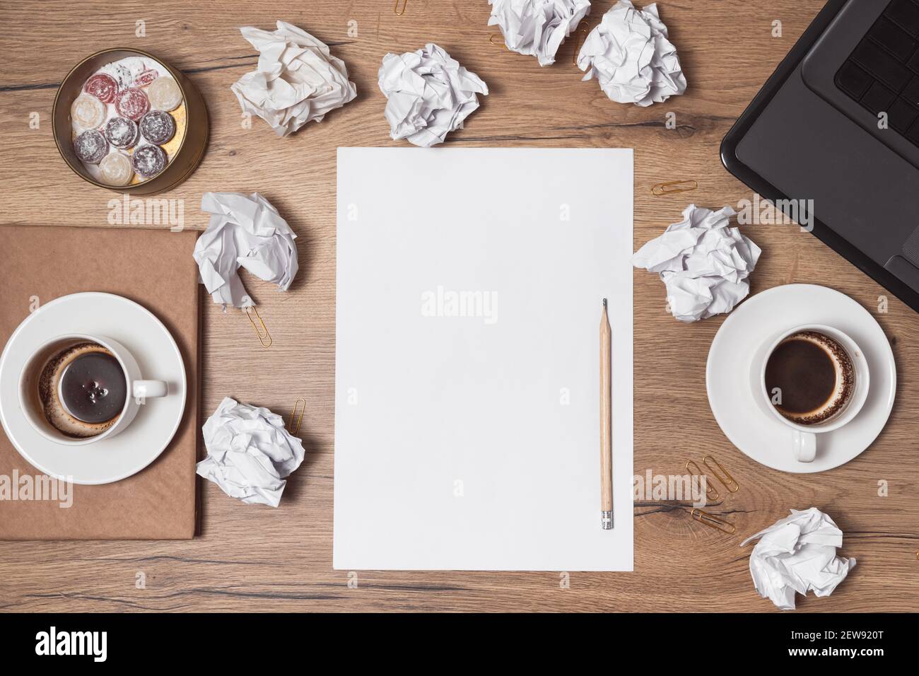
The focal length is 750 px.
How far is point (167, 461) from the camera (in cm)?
52.2
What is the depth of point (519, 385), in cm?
53.5
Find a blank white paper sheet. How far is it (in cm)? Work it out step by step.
Position in the image: (480, 357)
Opposite edges: (472, 566), (487, 150)
Apparent size = sqrt((487 - 472)**2 + (566 - 150)**2) = 416 px
Real size ~ 29.5 cm
Depth = focal length * real size / apparent size = 750 * 29.5 / 416 = 53.2 cm
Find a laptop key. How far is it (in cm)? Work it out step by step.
Position in the image: (881, 64)
Opposite edges: (857, 46), (905, 83)
Apparent size = sqrt((905 - 857)**2 + (83 - 46)**2) = 61 px
Real size ~ 3.9 cm
Depth = focal length * real size / apparent size = 750 * 3.9 / 61 = 48.0 cm
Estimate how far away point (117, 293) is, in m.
0.53
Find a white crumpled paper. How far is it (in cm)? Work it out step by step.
Position in the image: (701, 263)
Opposite edges: (683, 211), (717, 314)
Apparent size = sqrt((717 - 683)**2 + (314 - 211)**2) = 108 px
Real size ~ 7.4 cm
Depth = focal length * real size / apparent size = 750 * 7.4 / 108 = 51.4 cm
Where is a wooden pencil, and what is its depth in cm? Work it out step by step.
Position in the image: (606, 421)
Opposite edges: (604, 298), (606, 529)
Apparent size = sqrt((606 - 604)**2 + (529 - 298)**2) = 231 px
Real size ~ 16.2 cm
Depth = focal length * real size / apparent size = 750 * 16.2 / 231 = 52.6 cm
